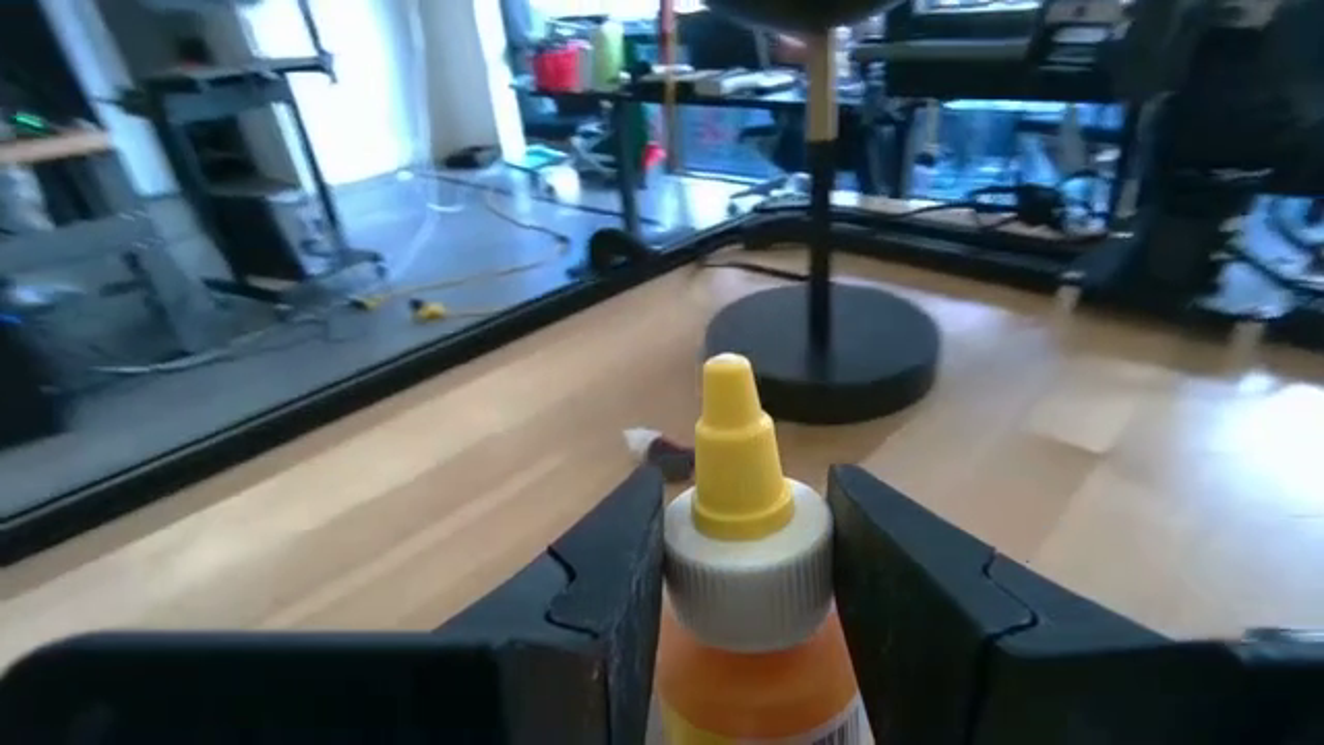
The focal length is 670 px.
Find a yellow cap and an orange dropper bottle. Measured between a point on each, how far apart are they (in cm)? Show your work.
Yellow cap: at (741, 489), depth ≈ 9.4 cm
Orange dropper bottle: at (756, 675), depth ≈ 9.6 cm
Difference in the image plane ≈ 2.7 cm
Depth difference = 9.6 - 9.4 = 0.2 cm
Straight-line distance = √(difference in the image plane² + depth difference²) = √(2.7² + 0.2²) = 2.7 cm
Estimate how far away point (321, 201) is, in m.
3.687
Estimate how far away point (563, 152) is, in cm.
488.2
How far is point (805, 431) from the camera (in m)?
0.400
